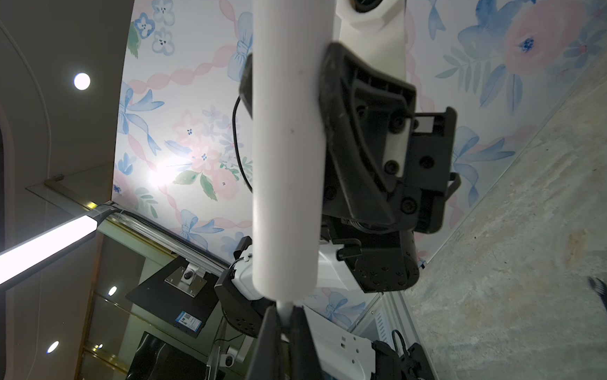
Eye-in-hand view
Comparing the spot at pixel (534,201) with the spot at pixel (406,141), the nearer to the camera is the spot at pixel (406,141).
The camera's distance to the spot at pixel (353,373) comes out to 40cm.
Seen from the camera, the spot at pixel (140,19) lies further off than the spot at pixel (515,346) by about 16cm.
